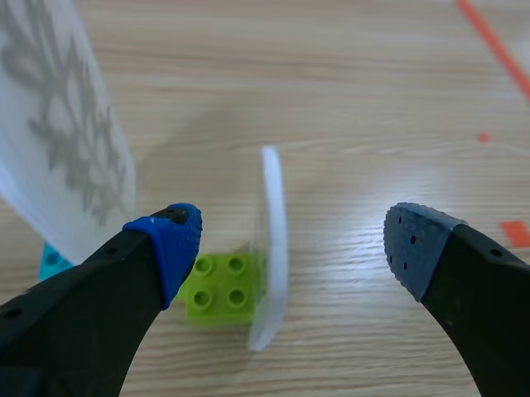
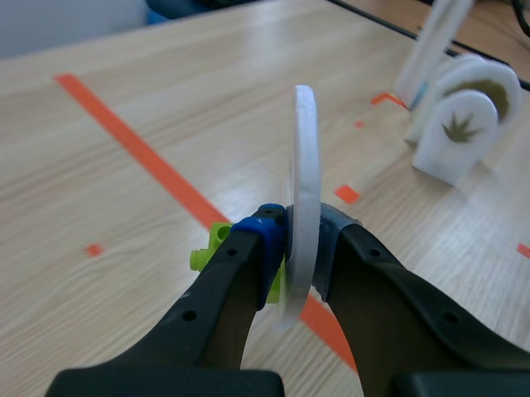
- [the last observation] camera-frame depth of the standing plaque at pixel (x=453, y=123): 303 millimeters.
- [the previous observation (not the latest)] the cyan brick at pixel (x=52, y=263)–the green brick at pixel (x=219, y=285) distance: 78 millimeters.
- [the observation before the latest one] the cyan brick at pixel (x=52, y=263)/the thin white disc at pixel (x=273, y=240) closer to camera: The cyan brick.
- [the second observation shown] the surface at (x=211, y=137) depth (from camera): 334 millimeters.
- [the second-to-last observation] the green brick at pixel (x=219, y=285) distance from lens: 151 millimeters.
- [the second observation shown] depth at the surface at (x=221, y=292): 92 millimeters.
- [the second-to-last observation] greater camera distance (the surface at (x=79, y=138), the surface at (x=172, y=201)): The surface at (x=172, y=201).
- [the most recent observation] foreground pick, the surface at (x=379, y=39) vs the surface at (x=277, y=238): The surface at (x=277, y=238).
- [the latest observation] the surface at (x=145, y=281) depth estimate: 226 millimeters.
